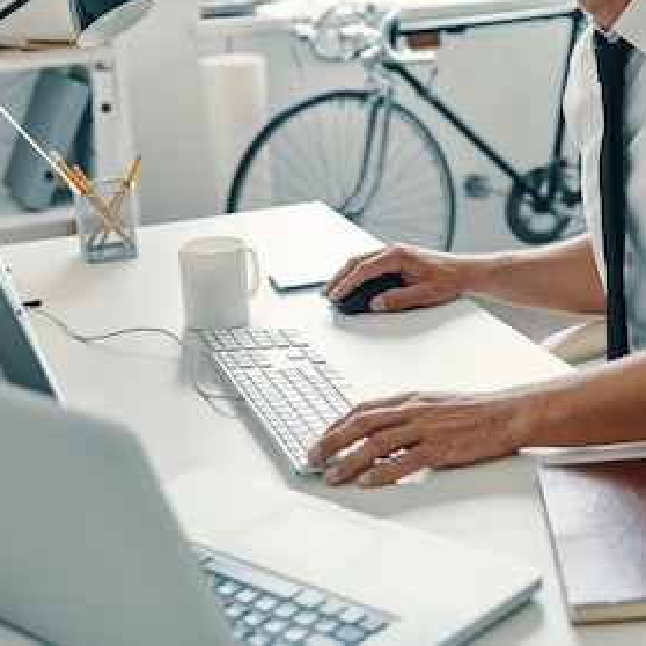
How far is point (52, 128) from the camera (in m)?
3.47
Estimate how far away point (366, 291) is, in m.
1.67
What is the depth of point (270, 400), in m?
1.41
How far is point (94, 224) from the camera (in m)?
1.95
